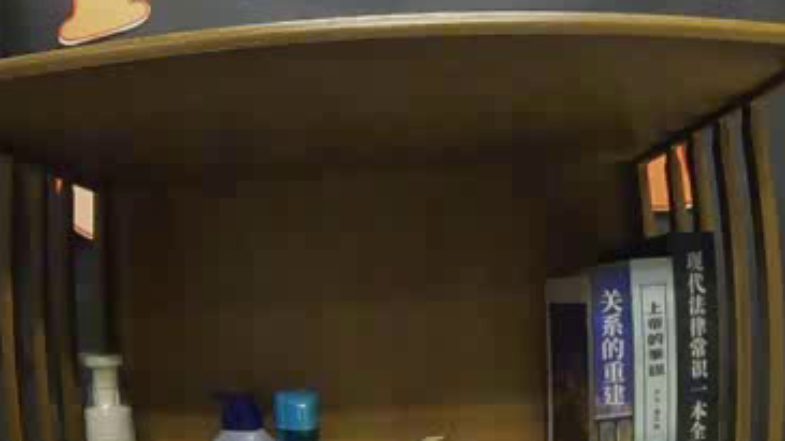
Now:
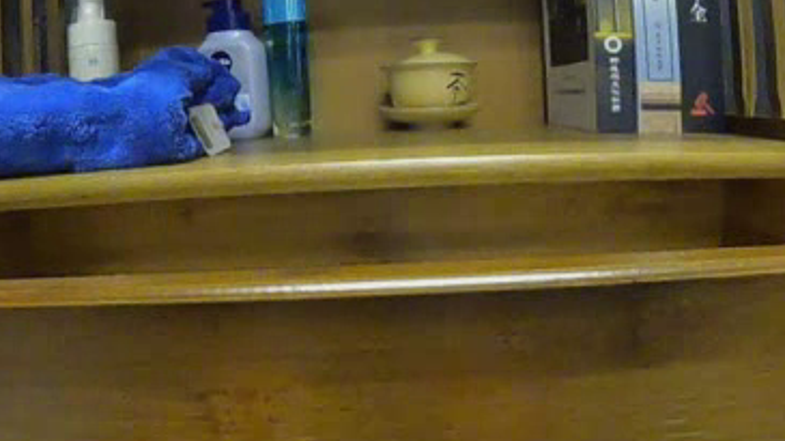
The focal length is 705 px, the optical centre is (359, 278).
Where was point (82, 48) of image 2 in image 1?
[100, 436]
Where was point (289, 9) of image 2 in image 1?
[301, 417]
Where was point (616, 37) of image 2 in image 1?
out of view
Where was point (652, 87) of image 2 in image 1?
out of view
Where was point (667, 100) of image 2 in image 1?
out of view
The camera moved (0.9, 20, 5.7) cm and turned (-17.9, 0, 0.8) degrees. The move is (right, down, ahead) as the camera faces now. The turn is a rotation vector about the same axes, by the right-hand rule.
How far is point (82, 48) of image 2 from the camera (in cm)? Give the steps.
In image 1: (100, 436)
Lens distortion: too large to triangulate
Depth by eye ≈ 54.7 cm
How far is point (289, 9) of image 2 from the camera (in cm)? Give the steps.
In image 1: (301, 417)
Lens distortion: too large to triangulate
Depth by eye ≈ 54.7 cm
